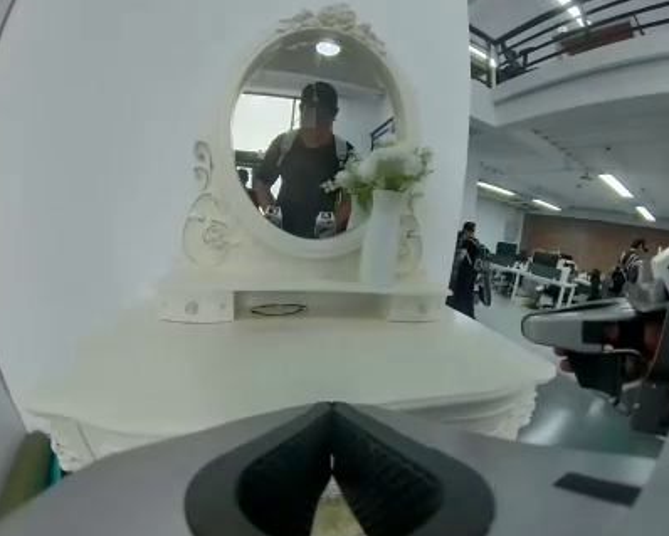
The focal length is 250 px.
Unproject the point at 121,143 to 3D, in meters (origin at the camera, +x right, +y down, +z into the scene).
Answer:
(-0.490, -0.296, 0.455)

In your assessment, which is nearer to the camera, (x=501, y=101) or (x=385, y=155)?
(x=385, y=155)

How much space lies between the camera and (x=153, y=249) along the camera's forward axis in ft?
1.705

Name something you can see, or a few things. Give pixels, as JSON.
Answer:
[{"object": "stool", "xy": [331, 523]}, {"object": "oval mirror", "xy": [316, 138]}]

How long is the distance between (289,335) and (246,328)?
9.2 cm

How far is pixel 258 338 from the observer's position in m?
0.459

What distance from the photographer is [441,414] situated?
1.077 feet

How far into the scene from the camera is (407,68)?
608 mm

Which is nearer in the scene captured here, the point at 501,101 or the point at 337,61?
the point at 337,61

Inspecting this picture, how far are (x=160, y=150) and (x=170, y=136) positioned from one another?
0.038m

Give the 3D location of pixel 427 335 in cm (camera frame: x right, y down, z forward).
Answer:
(21.5, 15.4, 55.2)

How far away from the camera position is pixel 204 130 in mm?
507

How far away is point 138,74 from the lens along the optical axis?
1.410ft

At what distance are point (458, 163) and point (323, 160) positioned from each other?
43.8 centimetres

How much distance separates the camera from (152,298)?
530mm

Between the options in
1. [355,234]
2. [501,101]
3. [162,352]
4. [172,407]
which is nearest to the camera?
[172,407]

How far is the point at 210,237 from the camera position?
55.4 centimetres

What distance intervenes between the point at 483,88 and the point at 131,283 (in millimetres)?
3490
